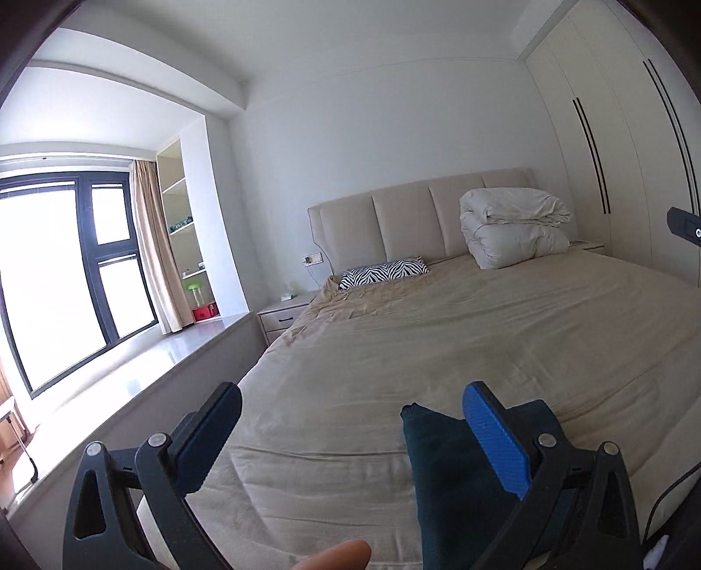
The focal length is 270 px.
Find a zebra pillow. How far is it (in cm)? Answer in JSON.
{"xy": [386, 272], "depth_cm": 185.9}
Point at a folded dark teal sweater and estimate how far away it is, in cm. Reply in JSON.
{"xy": [455, 482], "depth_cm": 30.0}
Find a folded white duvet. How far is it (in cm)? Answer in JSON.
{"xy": [512, 228], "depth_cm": 129.2}
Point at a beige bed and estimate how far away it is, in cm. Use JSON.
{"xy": [438, 350], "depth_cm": 74.4}
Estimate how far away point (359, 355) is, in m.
0.85
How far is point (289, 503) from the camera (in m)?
0.34
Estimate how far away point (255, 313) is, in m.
2.25
